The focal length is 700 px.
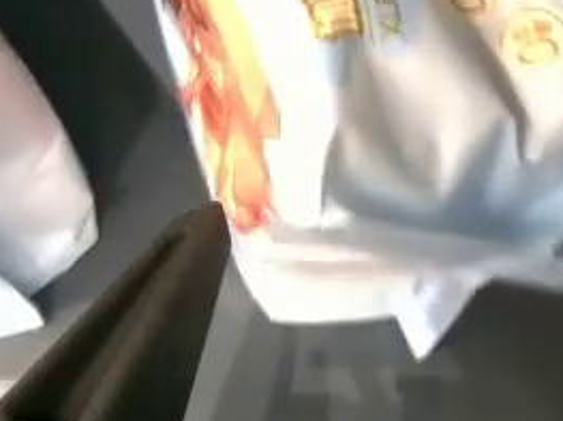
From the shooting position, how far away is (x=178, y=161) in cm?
20.3

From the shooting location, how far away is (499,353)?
0.630 ft

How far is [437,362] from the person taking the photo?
0.189m

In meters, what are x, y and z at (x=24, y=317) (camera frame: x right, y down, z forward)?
(-0.059, 0.026, 0.178)

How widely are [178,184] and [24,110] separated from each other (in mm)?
69

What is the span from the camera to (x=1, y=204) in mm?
146

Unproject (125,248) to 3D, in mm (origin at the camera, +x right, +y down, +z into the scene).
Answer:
(-39, 10, 194)

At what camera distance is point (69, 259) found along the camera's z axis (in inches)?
7.40

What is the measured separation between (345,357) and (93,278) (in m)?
0.067

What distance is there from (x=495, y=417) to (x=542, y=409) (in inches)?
0.59

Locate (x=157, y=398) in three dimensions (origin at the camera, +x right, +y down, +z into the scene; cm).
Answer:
(-1.7, 2.6, 10.0)

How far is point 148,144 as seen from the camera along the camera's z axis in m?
0.204

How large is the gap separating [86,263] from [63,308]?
0.013 meters

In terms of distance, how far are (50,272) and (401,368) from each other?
0.300 ft

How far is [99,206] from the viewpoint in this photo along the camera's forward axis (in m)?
0.197

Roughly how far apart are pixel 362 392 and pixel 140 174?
3.30 inches

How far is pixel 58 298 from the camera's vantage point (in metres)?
0.188

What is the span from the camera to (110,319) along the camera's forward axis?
10.1cm
